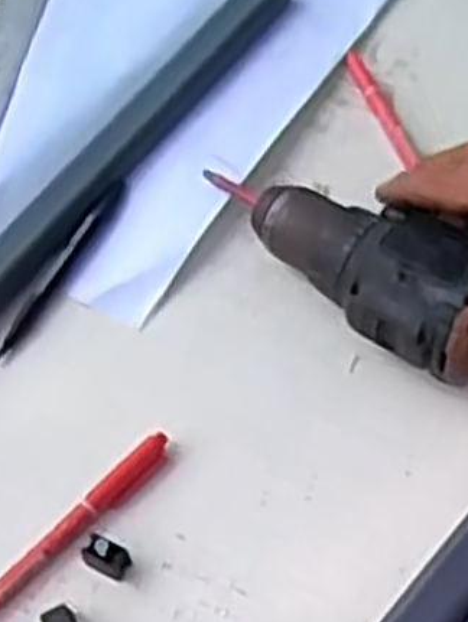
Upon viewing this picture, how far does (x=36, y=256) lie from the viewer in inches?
24.32

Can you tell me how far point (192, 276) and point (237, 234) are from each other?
0.033 metres

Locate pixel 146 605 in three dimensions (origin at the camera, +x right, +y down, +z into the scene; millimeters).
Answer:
(-40, 135, 515)

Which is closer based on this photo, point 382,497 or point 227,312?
point 382,497

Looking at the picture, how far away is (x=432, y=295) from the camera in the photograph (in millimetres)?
534

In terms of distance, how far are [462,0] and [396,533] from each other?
1.139 ft

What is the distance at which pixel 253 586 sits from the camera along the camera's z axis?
1.710 ft

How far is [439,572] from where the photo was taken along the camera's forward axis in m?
0.523

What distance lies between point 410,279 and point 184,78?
22.0cm

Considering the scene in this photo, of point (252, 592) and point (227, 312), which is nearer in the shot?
point (252, 592)

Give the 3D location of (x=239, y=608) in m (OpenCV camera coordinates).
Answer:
(0.002, 0.136, 0.515)

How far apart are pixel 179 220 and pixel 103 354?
0.088m

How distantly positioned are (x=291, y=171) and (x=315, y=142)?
0.98 inches

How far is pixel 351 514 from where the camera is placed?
543 millimetres

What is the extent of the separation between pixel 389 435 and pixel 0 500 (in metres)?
0.193

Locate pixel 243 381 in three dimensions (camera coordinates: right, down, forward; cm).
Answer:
(0.5, 3.7, 58.8)

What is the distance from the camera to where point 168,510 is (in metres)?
0.541

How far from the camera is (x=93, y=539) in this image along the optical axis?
0.521 meters

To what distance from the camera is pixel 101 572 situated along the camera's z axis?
1.705 ft

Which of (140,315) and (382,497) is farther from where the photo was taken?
(140,315)

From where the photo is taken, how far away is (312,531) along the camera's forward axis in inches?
21.25
